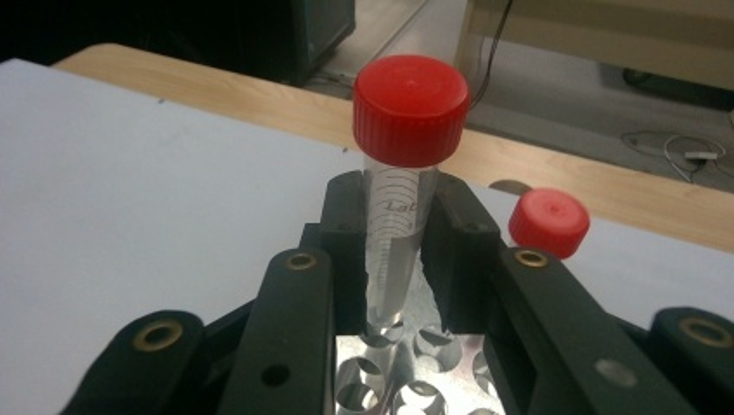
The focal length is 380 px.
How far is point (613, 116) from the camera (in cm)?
163.4
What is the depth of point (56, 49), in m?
1.008
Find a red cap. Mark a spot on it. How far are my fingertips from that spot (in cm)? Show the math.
Where the fingertips would meet: pixel (396, 229), depth ~ 11.2 cm
Red cap: pixel (411, 90), depth ~ 5.7 cm
Ahead = object depth - fingertip depth = 5.7 - 11.2 = -5.5 cm
Right of the fingertips ~ -0.2 cm
Down from the fingertips ~ -2.4 cm
Total distance = sqrt(ahead**2 + right**2 + down**2) = sqrt((-5.5)**2 + (-0.2)**2 + (-2.4)**2) = 6.0 cm
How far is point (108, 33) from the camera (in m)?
1.146
